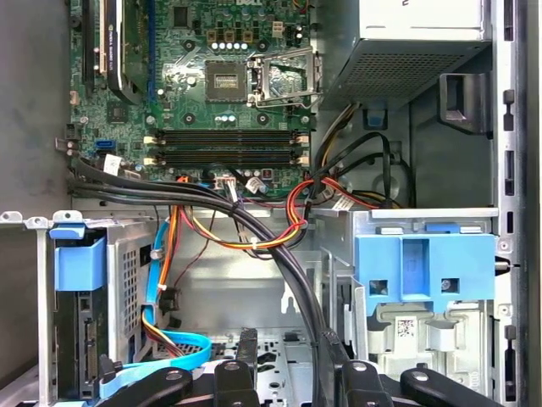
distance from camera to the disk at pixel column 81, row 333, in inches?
8 in from the camera.
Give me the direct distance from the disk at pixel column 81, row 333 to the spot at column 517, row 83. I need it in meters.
It comes to 0.30 m.
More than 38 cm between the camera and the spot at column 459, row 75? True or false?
false
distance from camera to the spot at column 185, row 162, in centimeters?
It's roughly 33 cm from the lens.
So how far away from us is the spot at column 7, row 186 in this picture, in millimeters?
Maybe 257 mm.
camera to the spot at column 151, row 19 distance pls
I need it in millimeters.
The spot at column 151, row 19 sits about 331 mm away.
